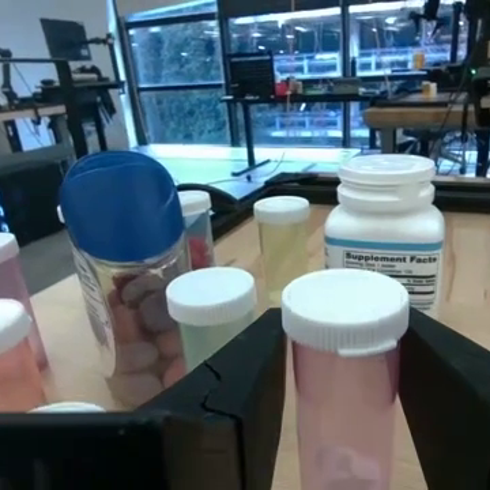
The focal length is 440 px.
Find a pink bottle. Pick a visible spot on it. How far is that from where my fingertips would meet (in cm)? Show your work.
Where the fingertips would meet: at (336, 326), depth ≈ 11.0 cm
Pink bottle: at (342, 368), depth ≈ 8.6 cm
Forward = object depth - fingertip depth = 8.6 - 11.0 = -2.4 cm
Right of the fingertips ≈ -0.1 cm
Down from the fingertips ≈ 0.4 cm
Straight-line distance = √(forward² + right² + down²) = √((-2.4)² + (-0.1)² + 0.4²) = 2.4 cm
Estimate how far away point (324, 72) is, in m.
3.742
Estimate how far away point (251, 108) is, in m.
3.887
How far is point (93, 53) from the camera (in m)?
3.642
